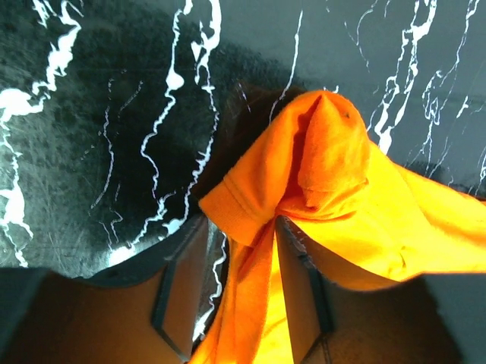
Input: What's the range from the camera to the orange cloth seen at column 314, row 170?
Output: About 13 cm.
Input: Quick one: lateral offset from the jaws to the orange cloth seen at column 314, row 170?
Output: 3 cm to the right.
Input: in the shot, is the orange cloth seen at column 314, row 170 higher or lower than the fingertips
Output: Higher.
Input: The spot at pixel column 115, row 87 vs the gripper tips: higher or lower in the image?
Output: Higher.
